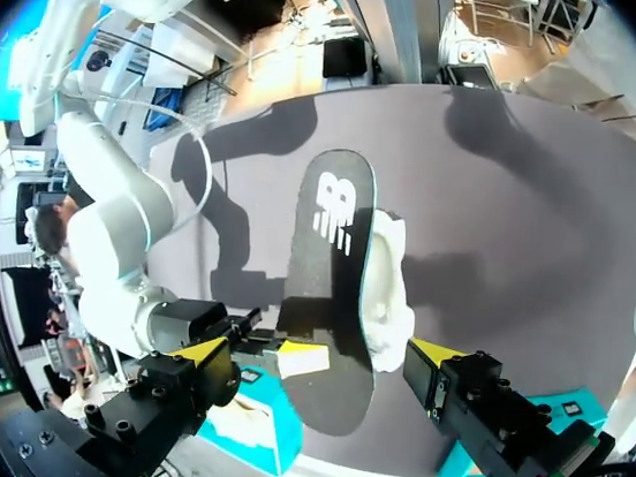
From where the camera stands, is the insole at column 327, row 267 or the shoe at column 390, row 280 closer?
the insole

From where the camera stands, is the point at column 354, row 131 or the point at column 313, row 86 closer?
the point at column 354, row 131

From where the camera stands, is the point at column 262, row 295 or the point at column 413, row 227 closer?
the point at column 413, row 227

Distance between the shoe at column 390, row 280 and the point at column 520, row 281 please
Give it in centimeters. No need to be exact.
~27 cm

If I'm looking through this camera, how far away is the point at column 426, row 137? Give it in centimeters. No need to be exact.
~40 cm

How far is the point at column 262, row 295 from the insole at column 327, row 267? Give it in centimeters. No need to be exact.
~41 cm

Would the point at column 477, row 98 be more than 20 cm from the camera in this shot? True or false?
true

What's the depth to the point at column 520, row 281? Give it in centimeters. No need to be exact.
~33 cm

